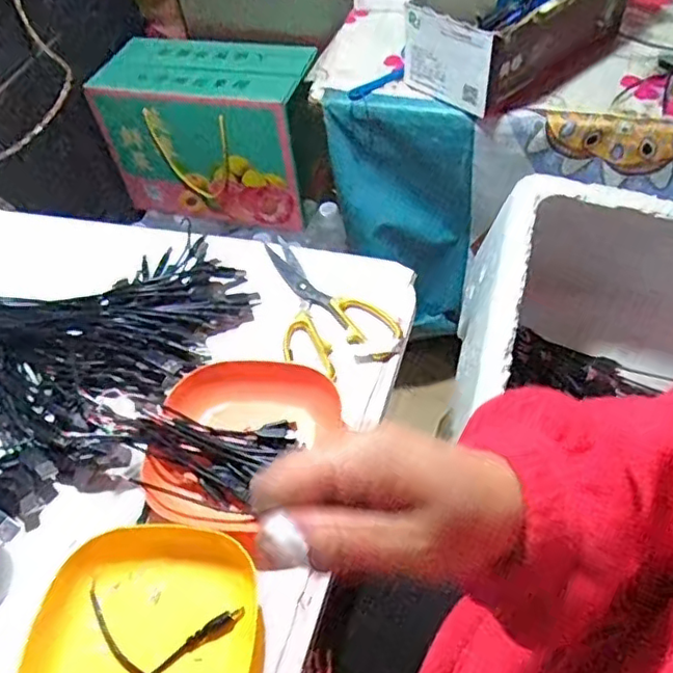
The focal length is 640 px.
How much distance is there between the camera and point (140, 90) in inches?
37.09

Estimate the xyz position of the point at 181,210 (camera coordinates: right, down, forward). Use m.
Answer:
(-0.265, -0.215, 1.097)

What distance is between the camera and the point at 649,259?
0.69m

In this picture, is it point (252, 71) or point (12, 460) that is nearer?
point (12, 460)

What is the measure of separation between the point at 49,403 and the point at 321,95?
470 mm

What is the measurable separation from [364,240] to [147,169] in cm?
40.0

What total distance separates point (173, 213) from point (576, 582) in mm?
979

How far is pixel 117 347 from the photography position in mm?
523

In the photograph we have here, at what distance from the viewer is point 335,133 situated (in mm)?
782

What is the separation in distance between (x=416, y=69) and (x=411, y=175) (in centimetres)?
12.9

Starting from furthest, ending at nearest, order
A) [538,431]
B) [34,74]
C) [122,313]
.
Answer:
[34,74] → [122,313] → [538,431]

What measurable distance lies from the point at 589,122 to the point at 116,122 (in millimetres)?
695

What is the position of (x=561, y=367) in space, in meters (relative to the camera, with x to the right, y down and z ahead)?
(0.245, 0.033, 0.700)

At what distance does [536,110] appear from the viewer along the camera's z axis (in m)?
0.70

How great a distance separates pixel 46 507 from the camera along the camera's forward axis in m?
0.48

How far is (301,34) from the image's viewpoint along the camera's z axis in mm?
994

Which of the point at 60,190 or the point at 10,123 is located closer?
the point at 10,123

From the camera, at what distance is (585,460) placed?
0.27 metres

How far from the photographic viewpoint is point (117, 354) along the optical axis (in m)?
0.52

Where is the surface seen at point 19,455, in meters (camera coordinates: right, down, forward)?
(-0.245, 0.092, 0.497)

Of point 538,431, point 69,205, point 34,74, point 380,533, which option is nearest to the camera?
point 380,533

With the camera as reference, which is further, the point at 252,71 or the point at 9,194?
the point at 9,194

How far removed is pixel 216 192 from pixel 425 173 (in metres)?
0.39
